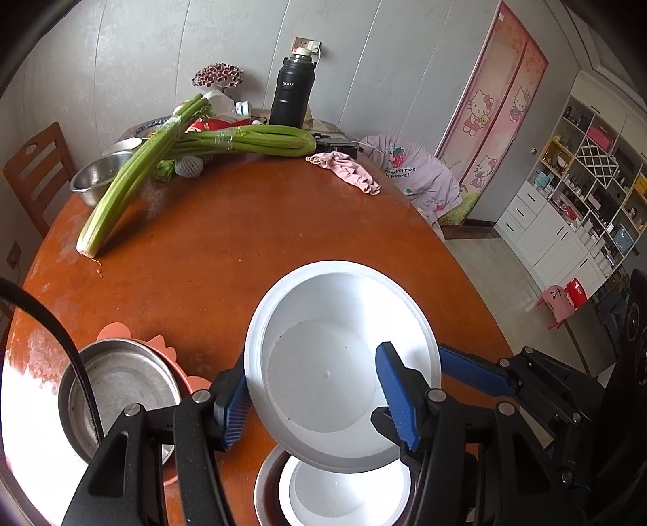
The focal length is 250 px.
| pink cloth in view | Yes. |
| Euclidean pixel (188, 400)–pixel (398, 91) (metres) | 1.461 |
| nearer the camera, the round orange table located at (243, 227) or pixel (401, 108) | round orange table located at (243, 227) |
